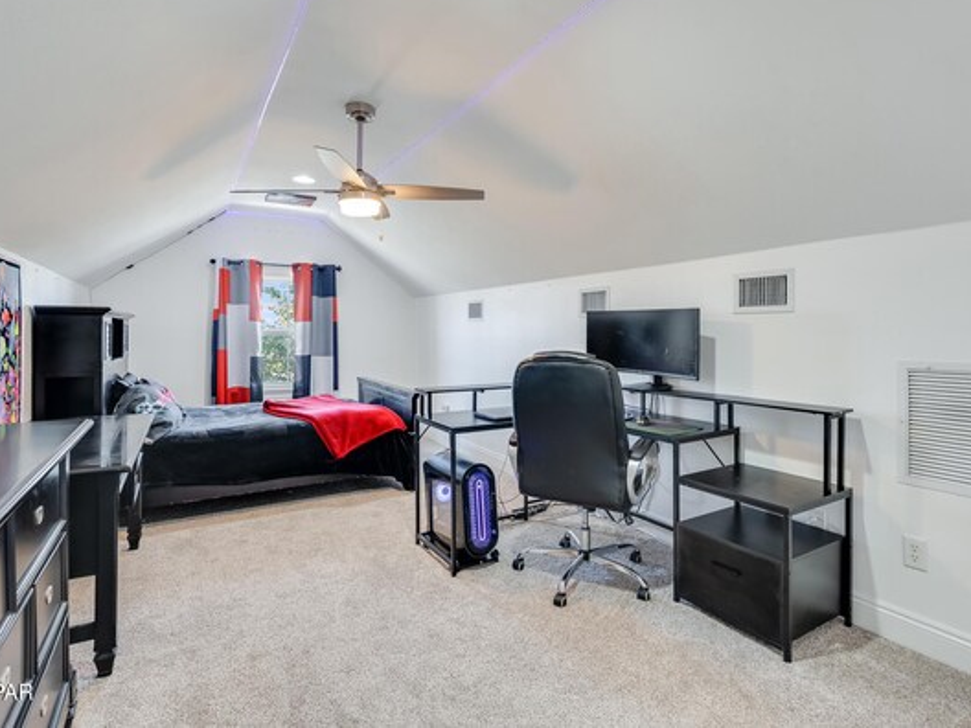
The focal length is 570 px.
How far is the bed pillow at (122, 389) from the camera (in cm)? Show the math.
Edges: (137, 376), (107, 413)
True span ≈ 32.6 cm
Span in pixels = sqrt((137 - 107)^2 + (413 - 376)^2) = 48 px
Depth = focal length * true span / span in pixels = 570 * 32.6 / 48 = 387.1 cm
